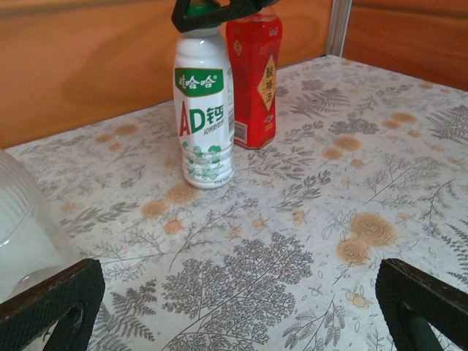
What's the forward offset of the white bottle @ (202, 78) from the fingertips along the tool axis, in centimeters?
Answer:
Around 21.0 centimeters forward.
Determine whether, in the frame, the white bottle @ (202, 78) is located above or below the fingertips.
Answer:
The white bottle @ (202, 78) appears above the fingertips in the frame.
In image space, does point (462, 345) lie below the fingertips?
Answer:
Yep.
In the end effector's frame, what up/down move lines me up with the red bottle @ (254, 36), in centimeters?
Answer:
Shift 7.0 centimeters up.
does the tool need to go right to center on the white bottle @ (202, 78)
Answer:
Nope.
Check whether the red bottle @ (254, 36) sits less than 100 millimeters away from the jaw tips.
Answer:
Nope.
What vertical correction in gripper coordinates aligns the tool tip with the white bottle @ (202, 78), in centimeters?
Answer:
Move 3.4 centimeters up.
